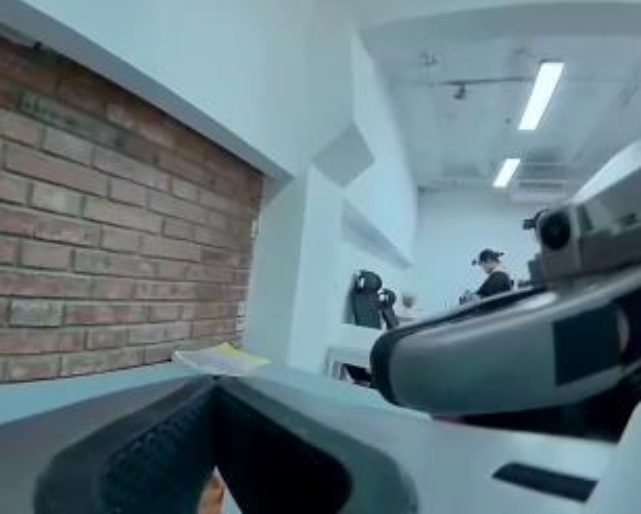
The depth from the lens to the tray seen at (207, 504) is 27.4 cm.
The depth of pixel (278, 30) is 98.8 cm.
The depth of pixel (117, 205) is 60.7 cm.
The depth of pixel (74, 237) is 50.9 cm.
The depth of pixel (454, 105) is 339.7 cm.
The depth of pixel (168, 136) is 72.7 cm.
